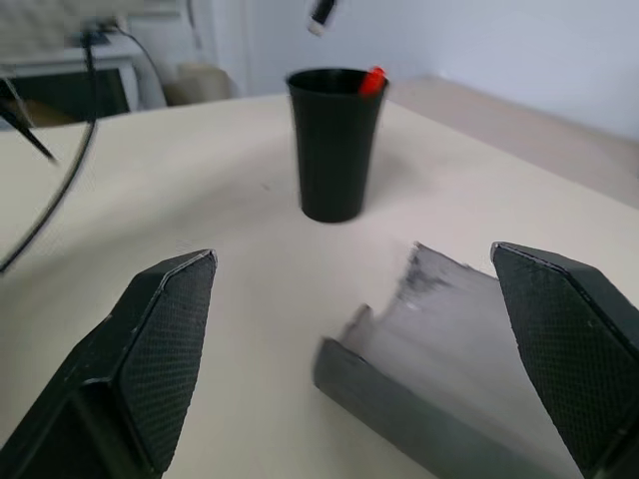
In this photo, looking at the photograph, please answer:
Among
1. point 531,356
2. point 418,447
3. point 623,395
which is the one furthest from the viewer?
point 418,447

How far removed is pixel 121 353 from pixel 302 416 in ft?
0.512

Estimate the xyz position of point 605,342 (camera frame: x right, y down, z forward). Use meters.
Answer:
(0.047, 0.017, 0.062)

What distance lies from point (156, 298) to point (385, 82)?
0.871 ft

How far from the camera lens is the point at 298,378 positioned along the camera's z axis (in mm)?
212

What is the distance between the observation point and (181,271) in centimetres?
8.0

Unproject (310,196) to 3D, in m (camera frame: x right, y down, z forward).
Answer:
(-0.004, -0.035, 0.327)

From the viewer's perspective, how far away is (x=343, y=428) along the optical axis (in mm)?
190

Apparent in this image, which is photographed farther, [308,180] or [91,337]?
[308,180]

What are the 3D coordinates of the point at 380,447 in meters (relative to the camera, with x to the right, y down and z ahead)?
(0.031, 0.097, 0.182)

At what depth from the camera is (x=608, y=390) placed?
0.062 meters

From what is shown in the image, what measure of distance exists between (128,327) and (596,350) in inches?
3.00

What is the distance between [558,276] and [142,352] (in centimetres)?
7.5

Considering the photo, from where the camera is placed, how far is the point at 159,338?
6.7 cm

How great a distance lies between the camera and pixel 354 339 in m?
0.231

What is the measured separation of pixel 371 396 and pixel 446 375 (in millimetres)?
52

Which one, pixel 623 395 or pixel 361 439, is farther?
pixel 361 439

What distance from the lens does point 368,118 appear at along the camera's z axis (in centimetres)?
29.2

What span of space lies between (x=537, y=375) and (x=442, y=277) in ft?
0.627

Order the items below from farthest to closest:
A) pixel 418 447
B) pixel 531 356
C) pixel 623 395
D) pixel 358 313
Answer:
pixel 358 313 > pixel 418 447 > pixel 531 356 > pixel 623 395

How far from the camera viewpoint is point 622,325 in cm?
6.1

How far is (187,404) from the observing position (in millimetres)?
80

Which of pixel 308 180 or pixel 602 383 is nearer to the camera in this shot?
pixel 602 383
